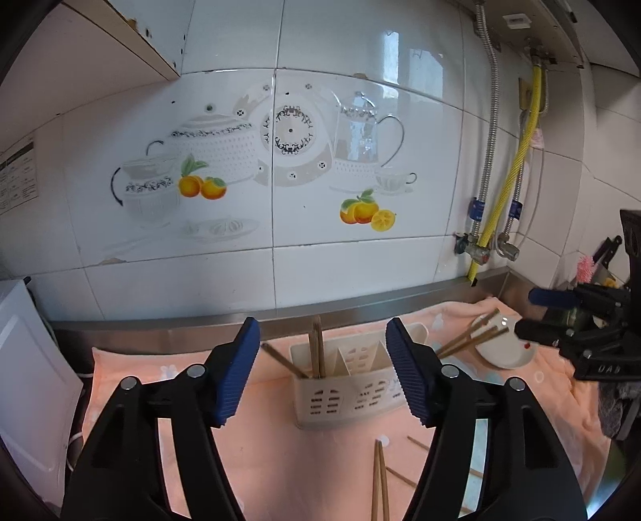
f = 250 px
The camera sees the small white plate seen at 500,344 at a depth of 44 centimetres.
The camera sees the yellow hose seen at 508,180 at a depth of 37 centimetres.
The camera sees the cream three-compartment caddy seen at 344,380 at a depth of 26 centimetres.
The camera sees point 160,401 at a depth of 6 centimetres.
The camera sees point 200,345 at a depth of 35 centimetres.
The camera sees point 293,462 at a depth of 25 centimetres.
